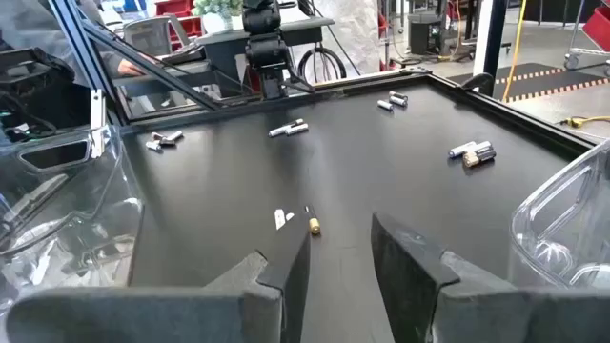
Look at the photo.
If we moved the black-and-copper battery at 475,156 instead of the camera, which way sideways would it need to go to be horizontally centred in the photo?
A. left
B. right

A. left

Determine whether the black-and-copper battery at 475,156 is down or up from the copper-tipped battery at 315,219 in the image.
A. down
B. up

B. up

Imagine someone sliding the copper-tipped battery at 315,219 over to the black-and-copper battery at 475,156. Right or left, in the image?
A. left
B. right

B. right

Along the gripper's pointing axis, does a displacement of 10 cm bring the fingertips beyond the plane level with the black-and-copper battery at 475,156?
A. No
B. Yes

A. No

